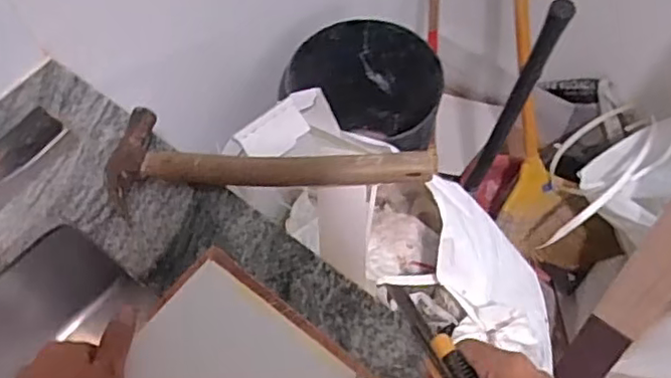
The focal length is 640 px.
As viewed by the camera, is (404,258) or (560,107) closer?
(404,258)

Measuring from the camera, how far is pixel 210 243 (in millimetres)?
545

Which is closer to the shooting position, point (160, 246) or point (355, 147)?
point (160, 246)

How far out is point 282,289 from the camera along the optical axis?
0.522 m

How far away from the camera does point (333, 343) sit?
1.616 feet

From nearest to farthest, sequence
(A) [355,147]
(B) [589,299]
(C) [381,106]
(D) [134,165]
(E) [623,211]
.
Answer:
(D) [134,165] < (A) [355,147] < (E) [623,211] < (C) [381,106] < (B) [589,299]

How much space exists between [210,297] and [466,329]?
1.233 ft

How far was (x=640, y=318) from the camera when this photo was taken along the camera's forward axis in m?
1.059

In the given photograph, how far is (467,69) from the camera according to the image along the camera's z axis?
142.3 cm

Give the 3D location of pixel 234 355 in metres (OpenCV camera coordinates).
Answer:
(-0.083, 0.137, 0.525)

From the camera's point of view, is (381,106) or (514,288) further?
(381,106)

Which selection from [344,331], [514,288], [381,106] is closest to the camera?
[344,331]

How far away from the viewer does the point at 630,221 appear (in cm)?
101.2

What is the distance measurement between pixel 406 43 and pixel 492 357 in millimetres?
657

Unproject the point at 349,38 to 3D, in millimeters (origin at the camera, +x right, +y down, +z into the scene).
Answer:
(22, -235, 999)

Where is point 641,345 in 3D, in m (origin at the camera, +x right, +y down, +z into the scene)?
(0.526, 0.269, 1.103)

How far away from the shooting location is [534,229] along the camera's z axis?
1.257 m

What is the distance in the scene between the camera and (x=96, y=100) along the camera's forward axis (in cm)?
63.3

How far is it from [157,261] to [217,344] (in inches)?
3.49

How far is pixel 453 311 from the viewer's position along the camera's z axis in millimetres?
796

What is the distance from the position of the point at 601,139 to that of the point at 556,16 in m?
0.546

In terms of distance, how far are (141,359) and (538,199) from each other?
0.926 meters

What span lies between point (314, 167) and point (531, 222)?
2.614 ft
